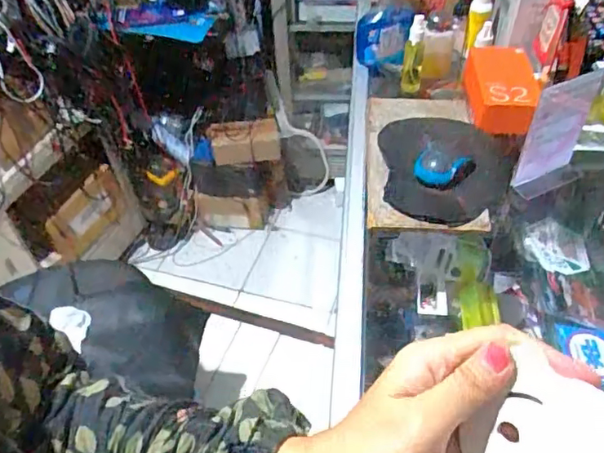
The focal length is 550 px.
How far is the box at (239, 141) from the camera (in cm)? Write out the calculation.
Opposite edges: (211, 145), (280, 138)
Actual size ≈ 21.7 cm
Apparent size = sqrt((280 - 211)^2 + (145 - 138)^2) = 69 px
Depth = focal length * actual size / apparent size = 550 * 21.7 / 69 = 173.0 cm
